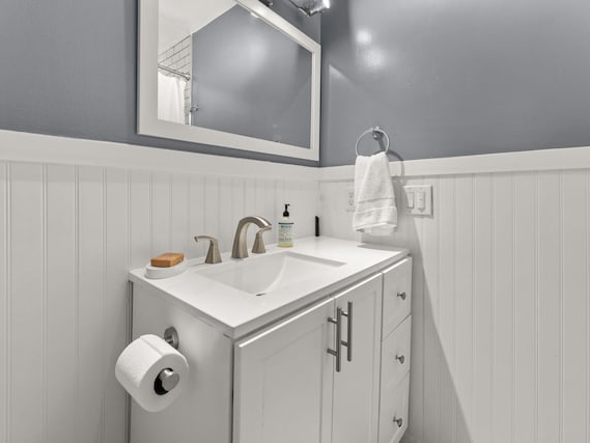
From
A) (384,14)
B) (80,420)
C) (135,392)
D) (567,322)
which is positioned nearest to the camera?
(135,392)

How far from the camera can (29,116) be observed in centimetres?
68

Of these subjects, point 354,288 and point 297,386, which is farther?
point 354,288

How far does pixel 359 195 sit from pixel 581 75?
2.54ft

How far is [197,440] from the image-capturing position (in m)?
0.57

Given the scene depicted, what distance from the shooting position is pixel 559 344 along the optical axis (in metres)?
0.93

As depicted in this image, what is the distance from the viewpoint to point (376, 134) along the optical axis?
130cm

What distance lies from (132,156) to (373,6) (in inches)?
48.2

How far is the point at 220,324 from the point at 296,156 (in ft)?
3.23

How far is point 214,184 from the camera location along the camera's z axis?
40.5 inches

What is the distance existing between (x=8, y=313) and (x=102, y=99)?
1.84 ft

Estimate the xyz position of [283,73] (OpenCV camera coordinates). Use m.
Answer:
(-0.05, -0.69, 1.36)

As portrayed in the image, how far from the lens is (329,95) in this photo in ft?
4.84

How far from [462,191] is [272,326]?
91cm

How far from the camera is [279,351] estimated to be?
1.85 feet

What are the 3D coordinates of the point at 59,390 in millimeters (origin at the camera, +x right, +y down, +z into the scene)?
(-584, 420, 731)

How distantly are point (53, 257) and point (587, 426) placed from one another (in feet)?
5.26

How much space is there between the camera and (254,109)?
1215 mm

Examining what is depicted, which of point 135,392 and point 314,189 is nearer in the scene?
point 135,392

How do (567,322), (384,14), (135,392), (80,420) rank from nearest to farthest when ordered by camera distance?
(135,392) < (80,420) < (567,322) < (384,14)

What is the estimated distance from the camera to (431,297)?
3.84 ft

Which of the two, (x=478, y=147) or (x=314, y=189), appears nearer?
(x=478, y=147)

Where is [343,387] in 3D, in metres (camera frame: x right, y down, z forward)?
(0.13, 0.43, 0.76)
